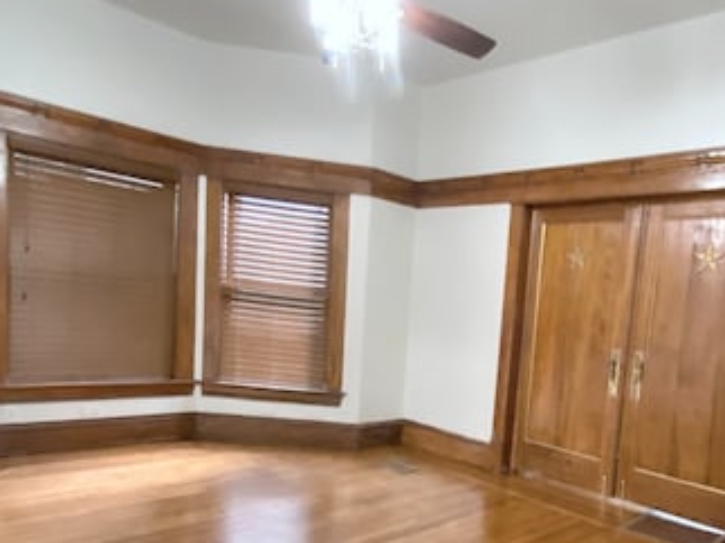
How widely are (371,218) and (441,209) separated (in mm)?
576

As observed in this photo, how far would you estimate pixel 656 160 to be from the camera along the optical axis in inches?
144

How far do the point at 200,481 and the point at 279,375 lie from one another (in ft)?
4.12

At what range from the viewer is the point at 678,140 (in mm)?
3577

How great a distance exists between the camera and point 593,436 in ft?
12.7

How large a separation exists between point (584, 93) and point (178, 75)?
2.92 metres

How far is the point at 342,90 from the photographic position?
5209mm

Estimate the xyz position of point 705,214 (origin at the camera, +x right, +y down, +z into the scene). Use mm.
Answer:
(2051, -352, 3439)

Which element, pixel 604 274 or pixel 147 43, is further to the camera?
pixel 147 43

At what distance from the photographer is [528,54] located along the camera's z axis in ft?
14.8

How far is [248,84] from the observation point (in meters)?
5.23

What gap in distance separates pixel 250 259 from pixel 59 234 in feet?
4.03

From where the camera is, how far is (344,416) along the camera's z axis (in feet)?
16.5

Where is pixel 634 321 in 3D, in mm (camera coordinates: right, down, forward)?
(1759, 320, 3725)

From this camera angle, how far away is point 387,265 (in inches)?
204

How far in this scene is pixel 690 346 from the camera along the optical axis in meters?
3.38

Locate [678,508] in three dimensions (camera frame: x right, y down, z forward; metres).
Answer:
(1.92, 1.44, 3.28)

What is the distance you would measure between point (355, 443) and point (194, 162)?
2442 mm

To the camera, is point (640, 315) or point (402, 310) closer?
point (640, 315)

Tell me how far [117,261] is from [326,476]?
84.2 inches

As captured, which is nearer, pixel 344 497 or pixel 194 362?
pixel 344 497
